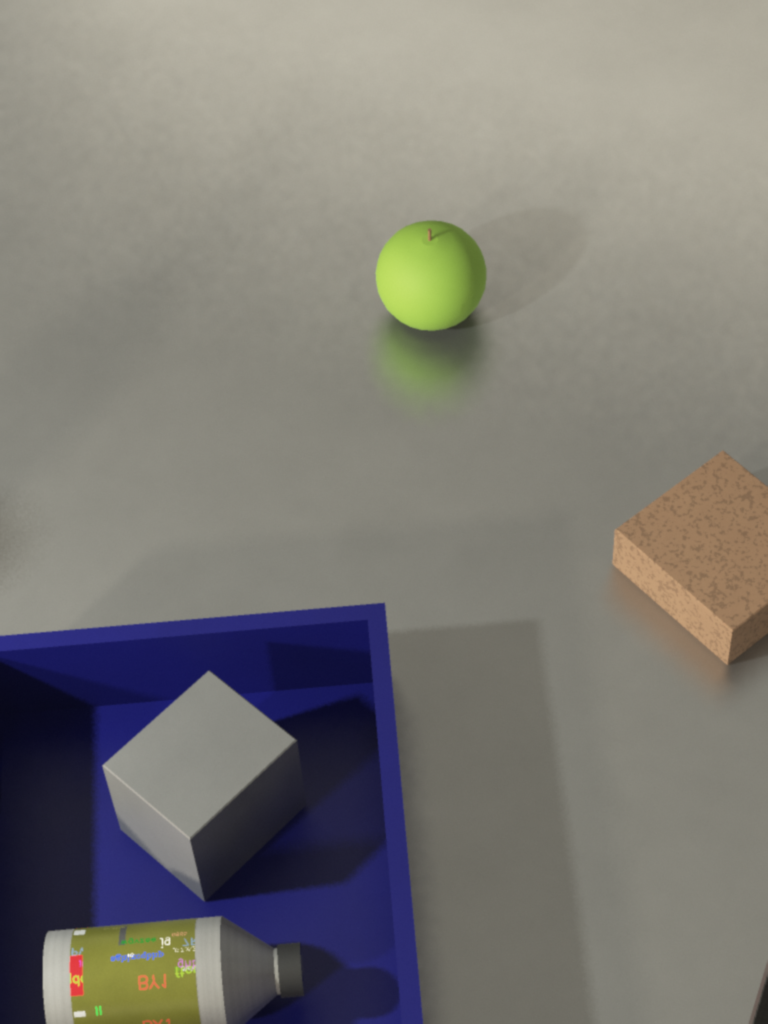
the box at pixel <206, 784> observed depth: 1.27 m
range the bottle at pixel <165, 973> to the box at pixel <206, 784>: 0.11 m
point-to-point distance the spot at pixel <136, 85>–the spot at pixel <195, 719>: 0.66 m
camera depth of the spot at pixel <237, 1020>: 1.23 m
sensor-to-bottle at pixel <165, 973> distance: 1.22 m
